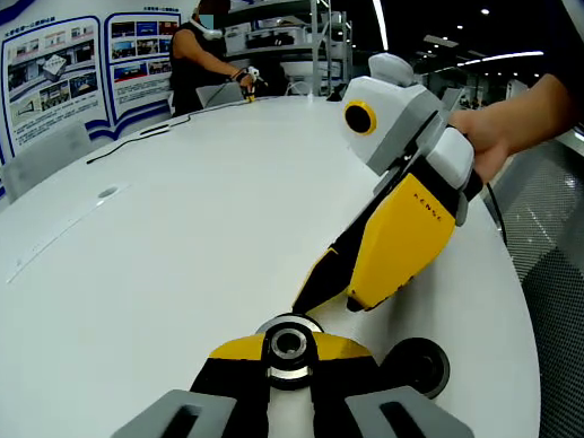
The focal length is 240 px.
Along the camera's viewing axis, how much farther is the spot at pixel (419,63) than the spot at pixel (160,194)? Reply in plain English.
462.3 centimetres, approximately.
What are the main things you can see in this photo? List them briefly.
White table, two grippers, round ring-shaped parts, people, wall posters, shelves, chairs.
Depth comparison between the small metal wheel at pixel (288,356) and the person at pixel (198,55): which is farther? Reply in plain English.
The person, I'd say.
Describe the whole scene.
A gripper with black and yellow fingers holds a round metal and black part over a white table, while a hand on the right holds another yellow, black and white gripper close to it. Another round black part lies on the table nearby. In the background, a person in dark clothing works at the far end of the table, near shelves and wall posters.
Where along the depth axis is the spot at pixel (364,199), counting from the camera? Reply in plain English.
Roughly 28.4 centimetres.
